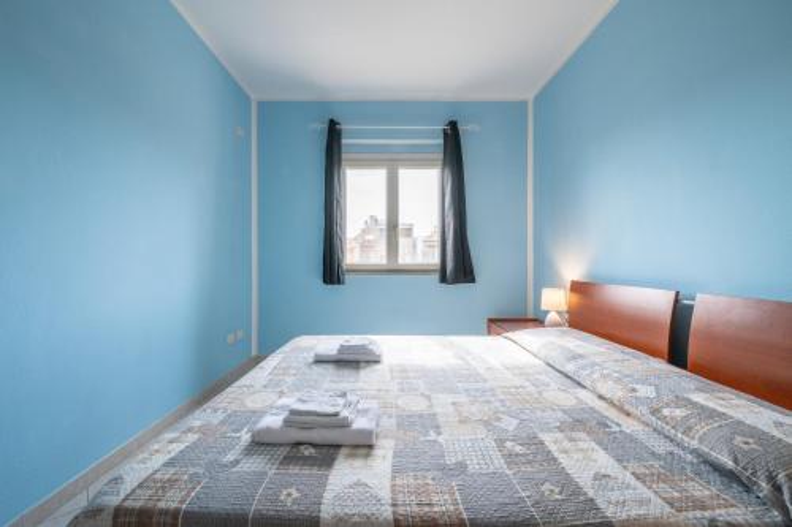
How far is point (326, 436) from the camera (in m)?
1.13
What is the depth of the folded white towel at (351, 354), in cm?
203.9
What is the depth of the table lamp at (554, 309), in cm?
294.1
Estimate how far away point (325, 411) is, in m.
1.16
